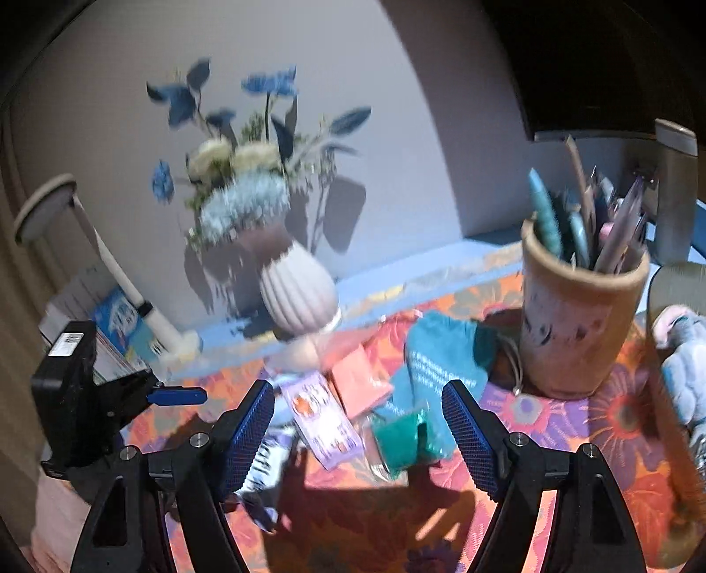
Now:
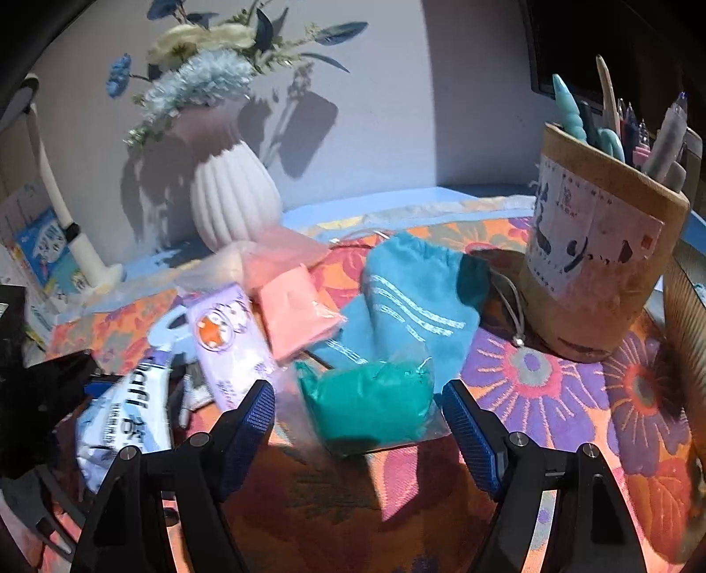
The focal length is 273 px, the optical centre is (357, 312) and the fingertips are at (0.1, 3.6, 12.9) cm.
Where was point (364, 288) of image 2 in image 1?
[406, 359]
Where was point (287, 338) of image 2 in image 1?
[356, 403]
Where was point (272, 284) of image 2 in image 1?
[340, 365]
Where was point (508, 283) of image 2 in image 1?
[511, 345]
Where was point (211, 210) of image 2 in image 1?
[280, 303]
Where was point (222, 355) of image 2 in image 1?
[315, 421]
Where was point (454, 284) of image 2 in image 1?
[471, 350]
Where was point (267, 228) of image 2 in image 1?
[328, 312]
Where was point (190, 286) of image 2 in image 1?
[278, 367]
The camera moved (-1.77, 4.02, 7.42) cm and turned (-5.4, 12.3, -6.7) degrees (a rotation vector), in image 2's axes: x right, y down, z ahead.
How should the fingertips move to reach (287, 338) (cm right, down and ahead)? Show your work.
Same point in image 1: (356, 403)
Lens distortion: too large to triangulate
Depth ~ 15.7 cm
Right of the camera = (x - centre x) * depth / focal length = (287 - 357) * 15.7 / 273 = -4.0 cm
Down from the camera = (y - centre y) * depth / focal length = (338 - 312) * 15.7 / 273 = 1.5 cm
From the fingertips = (right, down, depth) - fingertips = (-4.0, 1.5, 15.7) - (0.1, 3.6, 12.9) = (-4.1, -2.1, 2.8) cm
Between the fingers? no
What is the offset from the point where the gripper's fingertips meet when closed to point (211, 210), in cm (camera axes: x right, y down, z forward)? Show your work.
Same point in image 1: (280, 303)
Lens distortion: too large to triangulate
Depth ~ 20.7 cm
Right of the camera ~ -13.1 cm
Down from the camera ~ -9.2 cm
From the fingertips = (right, down, depth) - fingertips = (-13.1, -9.2, 20.7) - (0.1, 3.6, 12.9) = (-13.2, -12.8, 7.8) cm
Between the fingers? no
